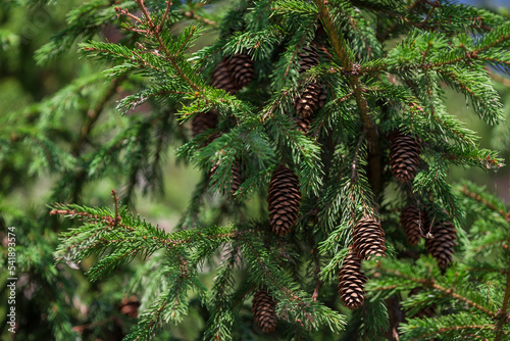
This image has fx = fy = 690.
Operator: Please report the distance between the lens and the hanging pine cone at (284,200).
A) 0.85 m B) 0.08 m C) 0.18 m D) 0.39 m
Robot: A
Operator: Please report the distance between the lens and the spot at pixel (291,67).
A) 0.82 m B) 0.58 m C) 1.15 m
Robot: A
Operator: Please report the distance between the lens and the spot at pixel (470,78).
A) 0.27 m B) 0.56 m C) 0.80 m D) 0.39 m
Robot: C
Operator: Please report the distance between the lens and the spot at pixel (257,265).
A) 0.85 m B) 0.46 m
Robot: A
